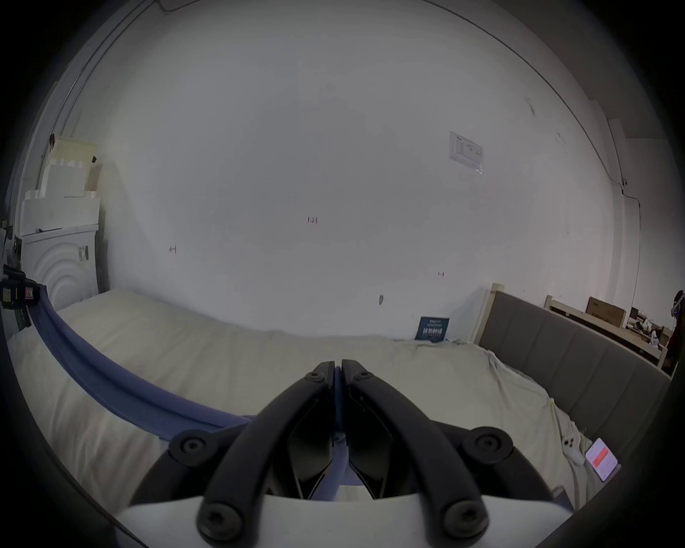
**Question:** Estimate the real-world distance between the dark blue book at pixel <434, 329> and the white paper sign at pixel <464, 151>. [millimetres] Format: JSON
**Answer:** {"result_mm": 909}

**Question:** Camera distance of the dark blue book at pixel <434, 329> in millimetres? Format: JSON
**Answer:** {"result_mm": 923}

